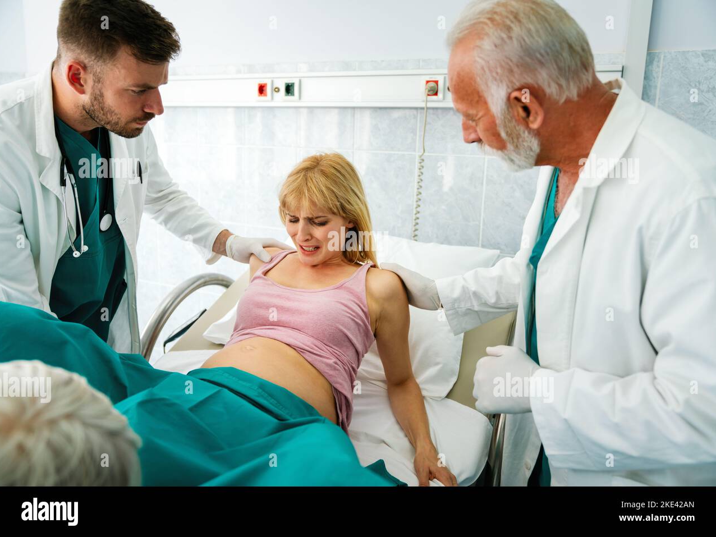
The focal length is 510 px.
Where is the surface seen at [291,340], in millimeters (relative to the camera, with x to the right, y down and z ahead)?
(-199, 215, 1541)

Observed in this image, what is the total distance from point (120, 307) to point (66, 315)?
0.81 feet

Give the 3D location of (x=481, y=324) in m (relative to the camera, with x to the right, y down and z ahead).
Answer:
(0.38, 0.17, 1.59)

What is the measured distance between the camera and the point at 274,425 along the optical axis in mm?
1171

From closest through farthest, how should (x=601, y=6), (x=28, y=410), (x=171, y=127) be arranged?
(x=28, y=410)
(x=601, y=6)
(x=171, y=127)

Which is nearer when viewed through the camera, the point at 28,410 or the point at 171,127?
the point at 28,410

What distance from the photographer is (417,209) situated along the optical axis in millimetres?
2365

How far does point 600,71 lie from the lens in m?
1.89

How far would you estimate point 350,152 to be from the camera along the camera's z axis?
2.45 m

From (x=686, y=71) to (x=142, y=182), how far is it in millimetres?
1981

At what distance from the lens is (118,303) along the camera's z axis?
77.2 inches

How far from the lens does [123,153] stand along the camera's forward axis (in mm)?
1771

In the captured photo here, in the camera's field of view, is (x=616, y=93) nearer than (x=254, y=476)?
No

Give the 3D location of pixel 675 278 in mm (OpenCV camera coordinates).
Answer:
(560, 18, 909)

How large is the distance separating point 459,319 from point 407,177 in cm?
97

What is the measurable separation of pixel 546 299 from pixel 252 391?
2.41ft

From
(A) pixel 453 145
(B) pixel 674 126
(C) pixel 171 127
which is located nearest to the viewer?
(B) pixel 674 126

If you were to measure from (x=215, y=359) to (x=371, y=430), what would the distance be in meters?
0.51

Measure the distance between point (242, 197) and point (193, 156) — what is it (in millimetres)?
383

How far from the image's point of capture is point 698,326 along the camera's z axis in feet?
2.89

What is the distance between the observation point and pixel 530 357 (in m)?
1.29

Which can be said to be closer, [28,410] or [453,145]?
[28,410]

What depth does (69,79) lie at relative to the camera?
148 centimetres
